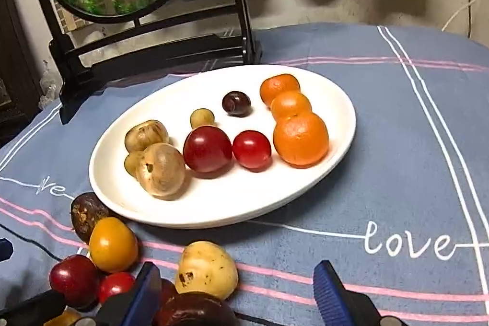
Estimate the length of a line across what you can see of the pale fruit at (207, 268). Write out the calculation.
True size ≈ 3.5 cm
Edges: (178, 264), (238, 274)
Size in the image = √((238 − 178)² + (274 − 264)²) = 61 px
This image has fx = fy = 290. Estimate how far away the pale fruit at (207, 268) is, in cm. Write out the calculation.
Distance = focal length × true size ÷ size in the image = 290 × 3.5 ÷ 61 = 16.6 cm
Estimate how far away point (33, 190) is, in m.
0.31
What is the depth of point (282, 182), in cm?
22.9
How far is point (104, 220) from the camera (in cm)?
20.3
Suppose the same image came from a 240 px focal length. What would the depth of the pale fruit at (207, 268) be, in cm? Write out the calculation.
Distance = focal length × true size ÷ size in the image = 240 × 3.5 ÷ 61 = 13.8 cm
